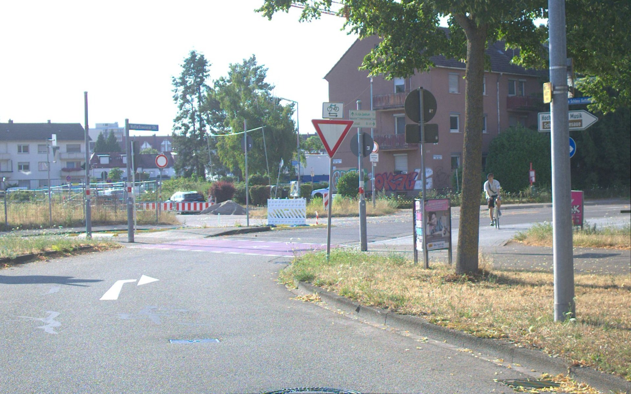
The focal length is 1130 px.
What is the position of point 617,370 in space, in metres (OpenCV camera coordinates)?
(2.25, 1.30, 8.31)

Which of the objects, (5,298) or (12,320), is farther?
(5,298)

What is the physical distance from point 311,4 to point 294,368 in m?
9.50

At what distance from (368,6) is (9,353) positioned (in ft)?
29.4

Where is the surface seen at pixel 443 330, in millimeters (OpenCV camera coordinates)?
(1287, 1355, 11137)

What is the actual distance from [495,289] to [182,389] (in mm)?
7969

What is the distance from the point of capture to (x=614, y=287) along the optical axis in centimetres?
1501

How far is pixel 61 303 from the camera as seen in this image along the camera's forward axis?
604 inches

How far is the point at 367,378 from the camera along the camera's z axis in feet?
29.4

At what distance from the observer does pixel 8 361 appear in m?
10.1

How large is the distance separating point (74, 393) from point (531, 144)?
7029 cm

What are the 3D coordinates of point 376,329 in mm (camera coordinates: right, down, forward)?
(685, 1473, 12249)

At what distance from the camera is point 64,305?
1507cm

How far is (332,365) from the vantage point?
960 centimetres

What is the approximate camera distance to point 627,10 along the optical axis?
1338 centimetres

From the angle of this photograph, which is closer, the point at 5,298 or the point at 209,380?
the point at 209,380

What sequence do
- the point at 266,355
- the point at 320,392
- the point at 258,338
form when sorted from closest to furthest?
the point at 320,392 < the point at 266,355 < the point at 258,338

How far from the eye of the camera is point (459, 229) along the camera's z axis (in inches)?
775

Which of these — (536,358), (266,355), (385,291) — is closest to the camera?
(536,358)

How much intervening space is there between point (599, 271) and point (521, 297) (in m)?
4.26

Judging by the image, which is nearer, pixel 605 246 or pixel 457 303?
pixel 457 303

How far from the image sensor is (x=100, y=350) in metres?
10.7

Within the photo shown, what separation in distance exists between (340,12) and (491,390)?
11188 millimetres
